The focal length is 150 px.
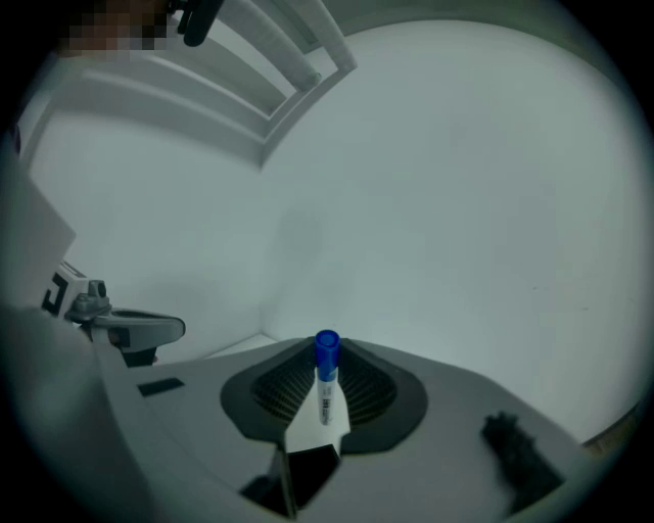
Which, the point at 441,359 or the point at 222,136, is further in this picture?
the point at 222,136

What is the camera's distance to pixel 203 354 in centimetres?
47.0

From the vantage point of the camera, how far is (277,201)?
0.630 metres

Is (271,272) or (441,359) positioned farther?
(271,272)

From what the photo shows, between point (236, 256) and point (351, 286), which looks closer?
point (351, 286)

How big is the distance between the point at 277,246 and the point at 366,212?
0.384m

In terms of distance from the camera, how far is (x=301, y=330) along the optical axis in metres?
0.570

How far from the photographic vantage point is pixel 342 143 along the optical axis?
478 mm

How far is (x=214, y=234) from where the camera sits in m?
0.540

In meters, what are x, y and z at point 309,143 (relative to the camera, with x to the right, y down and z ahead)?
(-0.078, -0.486, 0.549)

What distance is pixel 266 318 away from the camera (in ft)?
2.214

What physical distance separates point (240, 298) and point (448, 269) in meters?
0.798

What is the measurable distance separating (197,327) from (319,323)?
0.483 m

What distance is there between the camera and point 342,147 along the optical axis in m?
0.479

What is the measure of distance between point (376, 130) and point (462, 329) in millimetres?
665

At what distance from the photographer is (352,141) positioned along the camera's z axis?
0.461 m

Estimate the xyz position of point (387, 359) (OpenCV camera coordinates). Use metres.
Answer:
(0.032, 0.054, 0.073)

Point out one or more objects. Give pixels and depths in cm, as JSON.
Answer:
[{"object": "blue-capped pen", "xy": [327, 373], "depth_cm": 9.7}]
